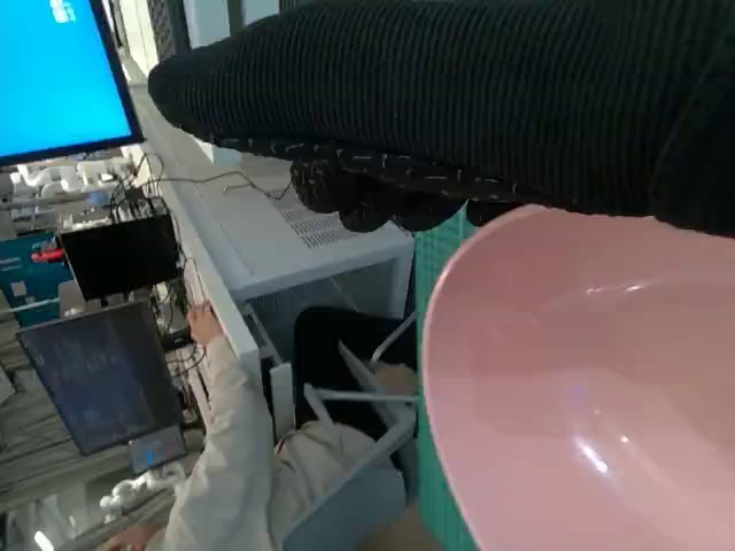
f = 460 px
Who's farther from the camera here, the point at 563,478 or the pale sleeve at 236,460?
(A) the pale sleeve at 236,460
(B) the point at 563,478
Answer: (A)
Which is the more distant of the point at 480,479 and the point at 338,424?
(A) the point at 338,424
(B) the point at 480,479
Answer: (A)
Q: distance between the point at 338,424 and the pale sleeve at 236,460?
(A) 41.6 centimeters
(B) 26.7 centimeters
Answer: (B)
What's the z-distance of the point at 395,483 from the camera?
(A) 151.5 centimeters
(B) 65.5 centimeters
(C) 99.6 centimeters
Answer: (C)
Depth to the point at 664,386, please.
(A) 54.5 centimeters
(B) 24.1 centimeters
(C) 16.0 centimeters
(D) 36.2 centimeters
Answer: (C)
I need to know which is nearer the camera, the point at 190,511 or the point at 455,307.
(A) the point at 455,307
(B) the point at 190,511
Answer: (A)
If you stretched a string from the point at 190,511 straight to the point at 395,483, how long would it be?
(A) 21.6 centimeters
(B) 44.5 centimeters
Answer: (B)
